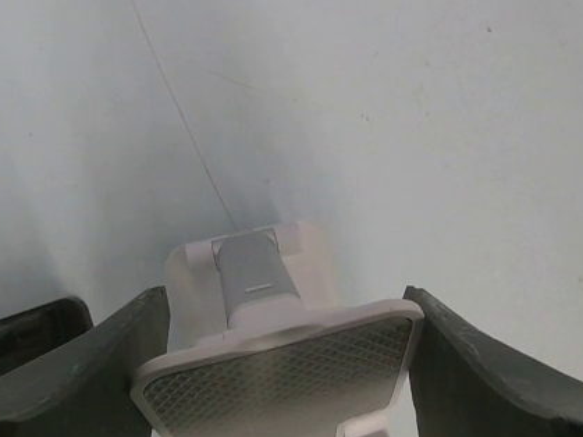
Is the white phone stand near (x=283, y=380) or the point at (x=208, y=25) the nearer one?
white phone stand near (x=283, y=380)
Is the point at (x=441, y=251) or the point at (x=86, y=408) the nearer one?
point at (x=86, y=408)
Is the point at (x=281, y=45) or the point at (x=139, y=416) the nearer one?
point at (x=139, y=416)
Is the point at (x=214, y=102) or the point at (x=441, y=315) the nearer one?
point at (x=441, y=315)
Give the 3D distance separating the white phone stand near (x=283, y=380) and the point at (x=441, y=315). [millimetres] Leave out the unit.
39
